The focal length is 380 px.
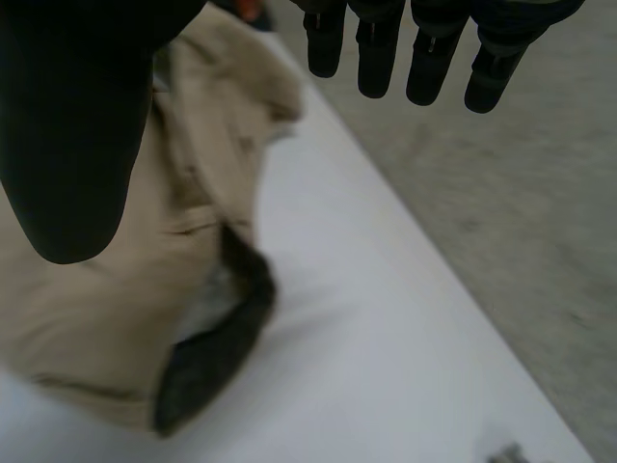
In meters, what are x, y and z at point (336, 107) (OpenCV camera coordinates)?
(0.066, -0.250, 0.786)

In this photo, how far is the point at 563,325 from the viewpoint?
57.3cm

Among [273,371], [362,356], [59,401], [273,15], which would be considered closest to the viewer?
[59,401]

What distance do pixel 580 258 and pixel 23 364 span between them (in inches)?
26.03

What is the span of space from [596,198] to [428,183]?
0.246 m

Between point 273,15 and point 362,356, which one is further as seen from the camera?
point 273,15

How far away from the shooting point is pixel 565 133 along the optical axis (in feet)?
1.837

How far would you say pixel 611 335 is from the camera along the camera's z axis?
0.540 m

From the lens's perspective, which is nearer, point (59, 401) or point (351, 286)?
point (59, 401)

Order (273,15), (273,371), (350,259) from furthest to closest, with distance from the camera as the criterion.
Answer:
(273,15) → (350,259) → (273,371)

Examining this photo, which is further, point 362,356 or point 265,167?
point 265,167

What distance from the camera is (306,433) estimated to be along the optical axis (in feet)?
0.851

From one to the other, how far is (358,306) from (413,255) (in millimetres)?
242

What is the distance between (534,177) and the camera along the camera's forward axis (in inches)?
23.08

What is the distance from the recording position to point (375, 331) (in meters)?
0.392

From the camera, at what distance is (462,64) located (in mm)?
639

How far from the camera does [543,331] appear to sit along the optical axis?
589mm

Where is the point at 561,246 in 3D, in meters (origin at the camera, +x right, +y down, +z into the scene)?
(0.388, 0.027, 0.569)

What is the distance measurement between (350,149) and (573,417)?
568mm

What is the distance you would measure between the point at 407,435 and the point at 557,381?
1.318 feet

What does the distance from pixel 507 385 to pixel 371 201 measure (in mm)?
335

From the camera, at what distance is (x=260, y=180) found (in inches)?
17.08

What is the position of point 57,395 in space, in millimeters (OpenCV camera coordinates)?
(-121, 82, 184)
